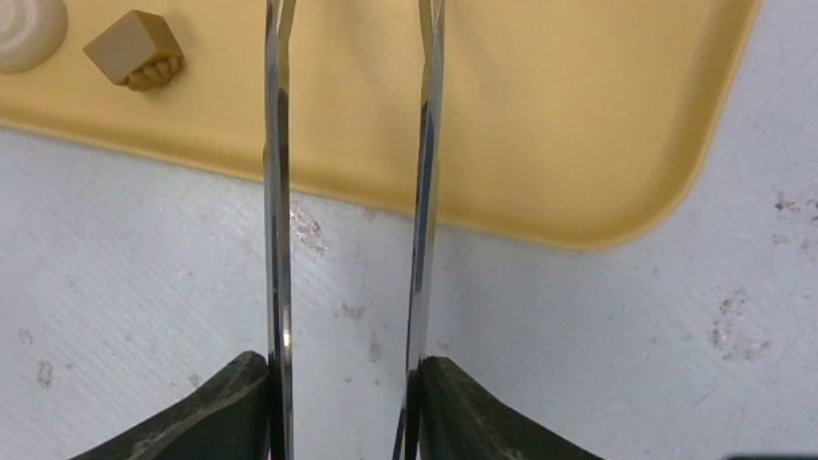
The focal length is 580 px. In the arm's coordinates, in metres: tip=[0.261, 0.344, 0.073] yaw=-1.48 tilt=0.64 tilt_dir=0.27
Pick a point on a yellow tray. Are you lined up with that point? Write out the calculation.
Yellow tray: pixel (594, 55)
Where the gripper would land if it went straight down: (368, 303)
Error right in the image ~ 0.069 m
Error up in the image ~ 0.081 m
Image right, in the arm's axes = (cos(yaw), sin(yaw)) = (cos(-1.48), sin(-1.48)) = (0.091, -0.996)
Image up, in the arm's axes = (-sin(yaw), cos(yaw)) = (0.996, 0.091)
Move = error right * image right + error up * image up = 0.069 * (0.091, -0.996) + 0.081 * (0.996, 0.091) = (0.087, -0.061) m
Goal = tip + move = (0.261, 0.344) + (0.087, -0.061) = (0.348, 0.283) m
Distance to move = sqrt(0.087**2 + (-0.061)**2) = 0.106 m
Lined up (within 0.02 m)? 0.106 >= 0.02, so no
